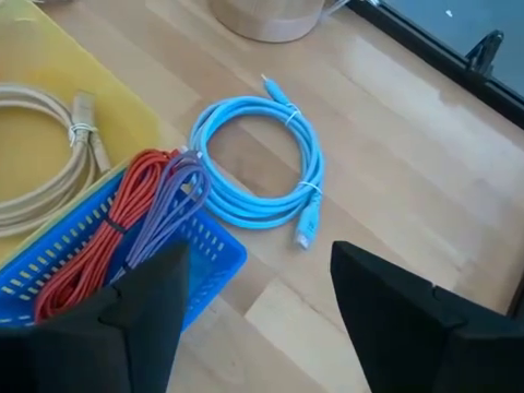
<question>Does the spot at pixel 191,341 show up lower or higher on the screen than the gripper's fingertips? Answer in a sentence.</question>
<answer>The spot at pixel 191,341 is lower in the frame.</answer>
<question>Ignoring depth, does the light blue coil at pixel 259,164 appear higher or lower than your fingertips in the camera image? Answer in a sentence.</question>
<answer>In the camera image, the light blue coil at pixel 259,164 appears higher than the fingertips.</answer>
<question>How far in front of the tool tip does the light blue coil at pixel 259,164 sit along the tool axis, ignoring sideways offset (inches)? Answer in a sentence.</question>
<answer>Moving straight along its axis, the tool tip reaches the level of the light blue coil at pixel 259,164 after 9.7 inches.</answer>
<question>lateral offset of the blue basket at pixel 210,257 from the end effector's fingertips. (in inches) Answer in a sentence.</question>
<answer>Relative to the jaws, the side-to-side position of the blue basket at pixel 210,257 is 1.1 inches left.</answer>
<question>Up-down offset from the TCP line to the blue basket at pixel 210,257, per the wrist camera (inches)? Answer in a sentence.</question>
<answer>According to the wrist camera, the blue basket at pixel 210,257 sits relative to the claw's center line at 3.9 inches down.</answer>
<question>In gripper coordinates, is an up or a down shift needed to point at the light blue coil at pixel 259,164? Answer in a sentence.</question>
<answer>For pointing at the light blue coil at pixel 259,164, the required vertical shift in the gripper's frame is down.</answer>
